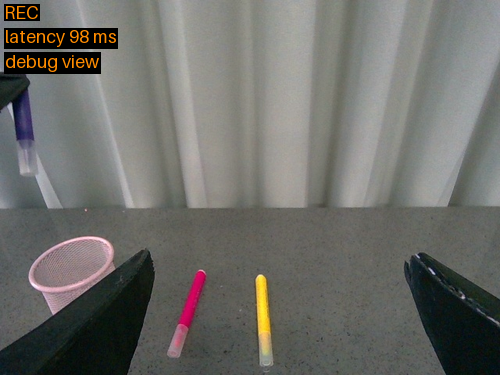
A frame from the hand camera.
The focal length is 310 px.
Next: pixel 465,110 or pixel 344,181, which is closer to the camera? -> Pixel 465,110, I think.
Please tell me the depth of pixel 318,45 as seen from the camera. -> 19.8 in.
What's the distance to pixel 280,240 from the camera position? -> Roughly 21.6 in from the viewpoint.
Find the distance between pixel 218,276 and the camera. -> I'd estimate 18.8 in.
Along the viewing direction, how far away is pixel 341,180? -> Estimated at 25.7 in.
